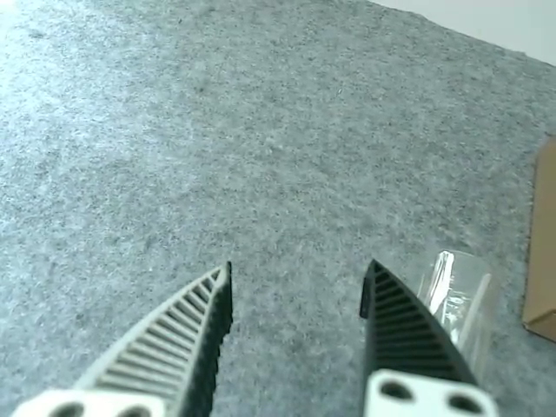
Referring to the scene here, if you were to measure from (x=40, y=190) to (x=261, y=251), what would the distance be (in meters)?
0.132

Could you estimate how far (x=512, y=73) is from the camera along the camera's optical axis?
1.031 ft

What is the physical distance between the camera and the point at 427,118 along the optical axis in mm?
277

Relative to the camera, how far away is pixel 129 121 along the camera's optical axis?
256 mm

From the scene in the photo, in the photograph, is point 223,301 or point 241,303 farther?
point 241,303

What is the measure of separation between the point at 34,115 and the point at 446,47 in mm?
314

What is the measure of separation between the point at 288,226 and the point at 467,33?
0.262m

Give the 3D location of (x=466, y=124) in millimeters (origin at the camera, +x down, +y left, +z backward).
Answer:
(-64, -133, -277)

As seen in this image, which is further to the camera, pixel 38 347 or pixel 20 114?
pixel 20 114

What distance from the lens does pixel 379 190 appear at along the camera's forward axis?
0.792ft

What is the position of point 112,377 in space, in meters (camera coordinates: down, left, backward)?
(0.034, 0.035, -0.082)

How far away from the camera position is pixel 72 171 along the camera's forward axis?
0.761 ft

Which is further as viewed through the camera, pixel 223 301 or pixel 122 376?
pixel 223 301

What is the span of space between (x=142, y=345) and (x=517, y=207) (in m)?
0.236

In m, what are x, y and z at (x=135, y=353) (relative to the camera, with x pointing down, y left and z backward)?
(0.031, 0.032, -0.089)

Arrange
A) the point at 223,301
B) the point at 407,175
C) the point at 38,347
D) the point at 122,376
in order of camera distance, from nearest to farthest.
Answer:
the point at 122,376 < the point at 223,301 < the point at 38,347 < the point at 407,175

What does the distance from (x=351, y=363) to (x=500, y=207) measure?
13.7cm

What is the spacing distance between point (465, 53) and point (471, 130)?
0.090 meters

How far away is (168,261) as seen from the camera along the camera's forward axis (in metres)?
0.208

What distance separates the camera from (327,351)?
19.1 cm

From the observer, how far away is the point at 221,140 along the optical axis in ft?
0.830

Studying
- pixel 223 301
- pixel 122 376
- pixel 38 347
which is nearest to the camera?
pixel 122 376

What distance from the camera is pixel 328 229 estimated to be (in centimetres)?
22.5
